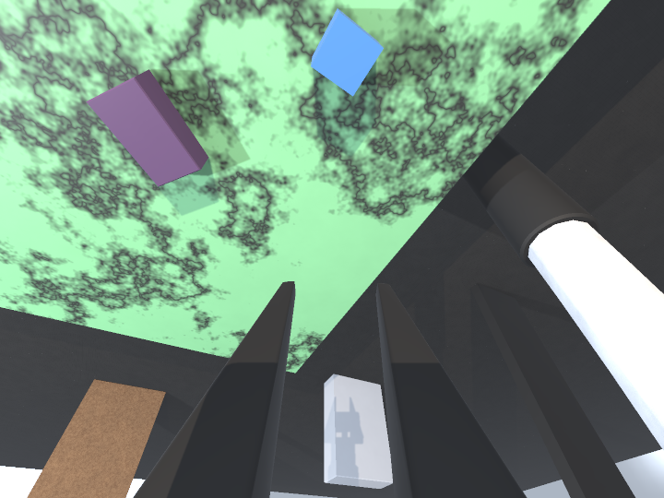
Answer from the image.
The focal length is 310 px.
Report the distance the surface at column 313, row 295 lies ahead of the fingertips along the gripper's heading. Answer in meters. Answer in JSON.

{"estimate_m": 0.227}

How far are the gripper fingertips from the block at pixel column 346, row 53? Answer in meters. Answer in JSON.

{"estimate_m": 0.191}

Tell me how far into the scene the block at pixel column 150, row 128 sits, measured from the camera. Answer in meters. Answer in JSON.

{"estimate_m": 0.275}

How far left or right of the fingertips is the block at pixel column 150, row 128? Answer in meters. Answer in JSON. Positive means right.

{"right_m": -0.164}

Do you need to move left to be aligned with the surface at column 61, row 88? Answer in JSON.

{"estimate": true}

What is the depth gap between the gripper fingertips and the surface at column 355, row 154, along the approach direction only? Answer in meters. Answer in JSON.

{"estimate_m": 0.223}

